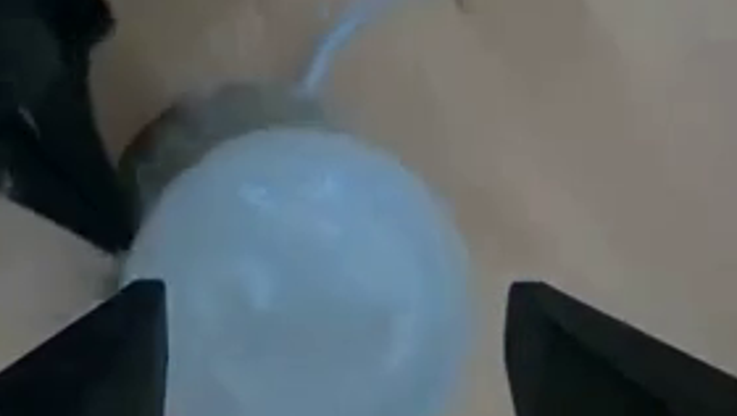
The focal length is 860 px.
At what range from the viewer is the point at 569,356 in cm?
9.0

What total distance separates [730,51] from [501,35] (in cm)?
8.2

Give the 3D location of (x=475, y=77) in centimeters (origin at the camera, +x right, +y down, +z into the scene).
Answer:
(3.5, -4.5, 29.4)

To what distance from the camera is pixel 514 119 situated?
0.297 meters

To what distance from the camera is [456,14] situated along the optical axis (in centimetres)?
29.3

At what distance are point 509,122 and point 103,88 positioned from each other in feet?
0.449

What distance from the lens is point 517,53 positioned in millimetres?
297

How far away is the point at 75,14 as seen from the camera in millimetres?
186

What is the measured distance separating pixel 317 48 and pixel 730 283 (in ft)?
0.537

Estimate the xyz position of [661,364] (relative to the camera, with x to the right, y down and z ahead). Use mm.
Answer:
(27, 14, 84)

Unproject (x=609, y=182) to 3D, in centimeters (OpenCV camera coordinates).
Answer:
(8.1, -0.9, 30.4)

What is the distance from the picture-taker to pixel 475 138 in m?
0.295

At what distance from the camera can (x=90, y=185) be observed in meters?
0.217

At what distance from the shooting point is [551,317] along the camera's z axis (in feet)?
0.312

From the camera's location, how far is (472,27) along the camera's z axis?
0.964 ft
